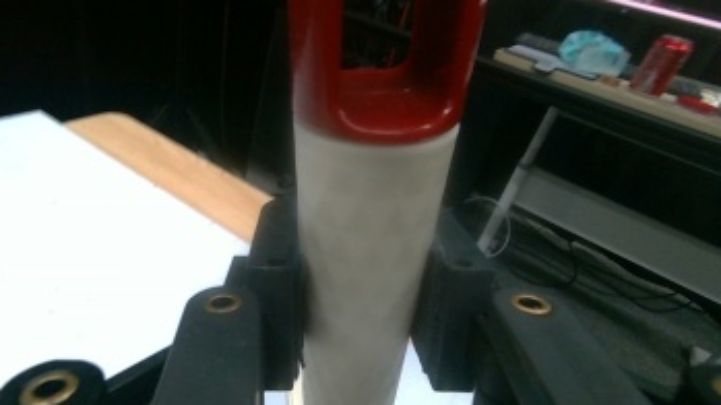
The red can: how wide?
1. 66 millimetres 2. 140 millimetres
1
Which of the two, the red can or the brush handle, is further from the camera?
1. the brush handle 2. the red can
2
